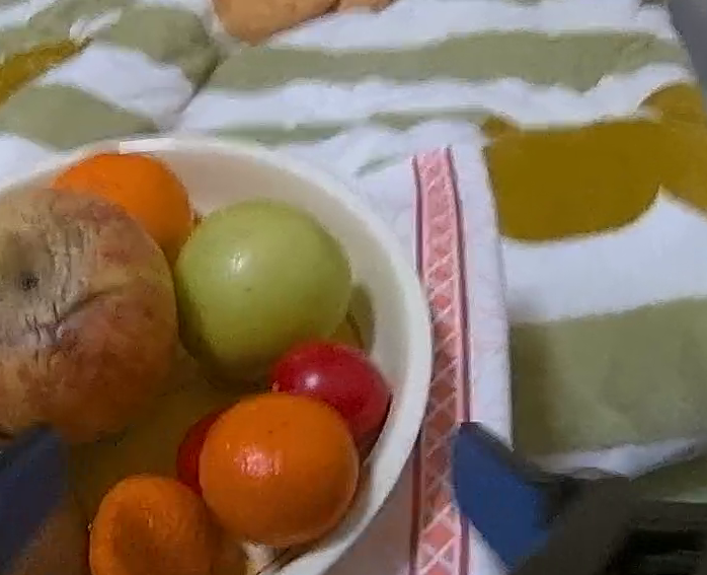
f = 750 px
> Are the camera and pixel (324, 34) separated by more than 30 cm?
yep
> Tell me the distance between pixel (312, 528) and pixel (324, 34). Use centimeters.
roughly 65.4 cm
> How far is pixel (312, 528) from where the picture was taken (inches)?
roughly 6.8 in
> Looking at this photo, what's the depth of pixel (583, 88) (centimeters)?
roughly 63.9 cm
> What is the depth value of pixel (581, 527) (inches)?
roughly 3.3 in
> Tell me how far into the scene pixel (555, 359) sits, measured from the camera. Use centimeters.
roughly 39.9 cm
